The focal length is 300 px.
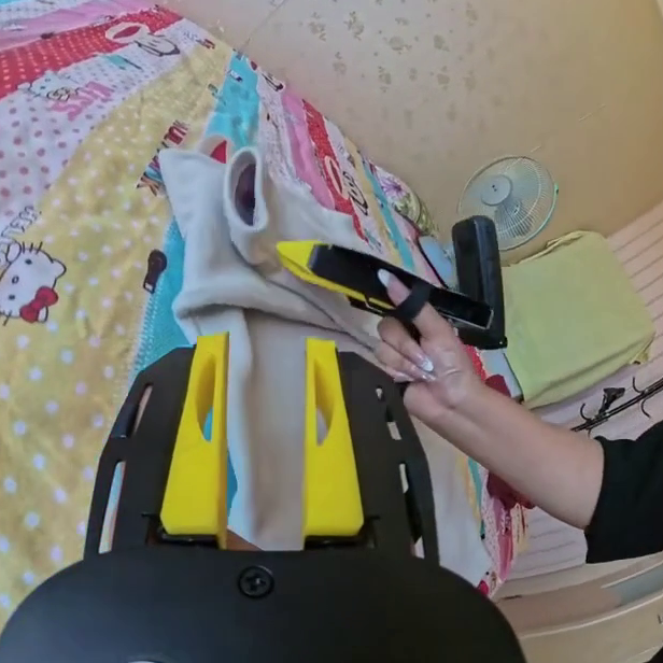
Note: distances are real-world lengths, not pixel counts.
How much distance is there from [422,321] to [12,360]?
0.252 meters

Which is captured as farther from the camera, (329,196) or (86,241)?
(329,196)

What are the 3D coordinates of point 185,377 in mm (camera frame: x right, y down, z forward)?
(-47, 15, 90)

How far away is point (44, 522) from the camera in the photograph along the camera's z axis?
0.077 meters

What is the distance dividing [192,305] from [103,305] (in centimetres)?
6.1

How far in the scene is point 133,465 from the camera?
0.061 meters

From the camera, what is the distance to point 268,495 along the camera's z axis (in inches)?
7.63

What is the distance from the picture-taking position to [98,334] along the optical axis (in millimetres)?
140

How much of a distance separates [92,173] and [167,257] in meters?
0.100

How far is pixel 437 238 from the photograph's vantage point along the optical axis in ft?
4.535

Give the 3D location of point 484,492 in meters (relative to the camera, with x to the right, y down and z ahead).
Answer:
(0.369, 0.356, 0.601)

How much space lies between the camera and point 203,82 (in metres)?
0.432

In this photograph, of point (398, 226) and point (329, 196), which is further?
point (398, 226)

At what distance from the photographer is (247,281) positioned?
0.233 m

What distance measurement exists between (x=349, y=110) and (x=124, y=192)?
44.43 inches

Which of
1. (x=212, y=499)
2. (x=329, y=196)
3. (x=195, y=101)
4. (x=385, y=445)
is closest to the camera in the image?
(x=212, y=499)

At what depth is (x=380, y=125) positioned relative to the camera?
108.4 cm

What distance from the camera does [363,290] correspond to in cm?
21.4

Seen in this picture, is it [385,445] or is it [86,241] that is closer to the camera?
[385,445]

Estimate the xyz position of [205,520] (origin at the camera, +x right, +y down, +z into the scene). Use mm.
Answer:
(-27, 42, 55)

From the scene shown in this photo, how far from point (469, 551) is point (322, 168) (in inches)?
33.54

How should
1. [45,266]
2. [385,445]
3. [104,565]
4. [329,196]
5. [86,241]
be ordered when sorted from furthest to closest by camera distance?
[329,196] → [86,241] → [45,266] → [385,445] → [104,565]

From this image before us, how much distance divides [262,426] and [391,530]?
17.6cm
